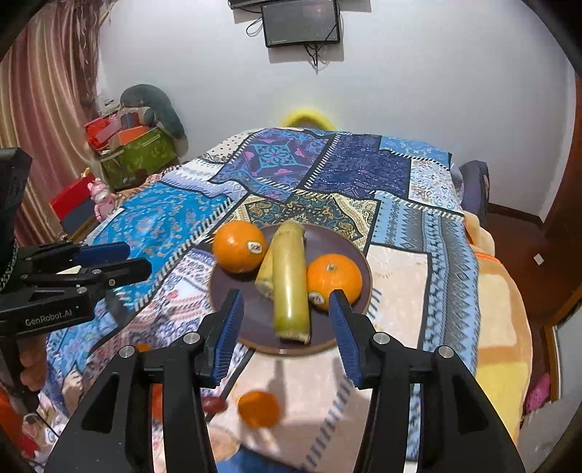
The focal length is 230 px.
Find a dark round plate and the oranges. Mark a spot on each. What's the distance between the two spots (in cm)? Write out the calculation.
Dark round plate: at (251, 320), depth: about 23.7 cm
Oranges: at (238, 246), depth: about 25.6 cm
Gap across the image: about 8.4 cm
Depth gap = 25.6 - 23.7 = 1.9 cm
Straight-line distance = sqrt(gap across the image^2 + depth gap^2) = sqrt(8.4^2 + 1.9^2) = 8.6 cm
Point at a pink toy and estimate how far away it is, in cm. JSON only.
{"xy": [100, 198], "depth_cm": 71.8}
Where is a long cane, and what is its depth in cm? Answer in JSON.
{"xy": [289, 280], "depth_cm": 21.4}
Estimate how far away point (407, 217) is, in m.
0.357
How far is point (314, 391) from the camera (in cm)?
17.9
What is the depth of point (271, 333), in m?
0.222
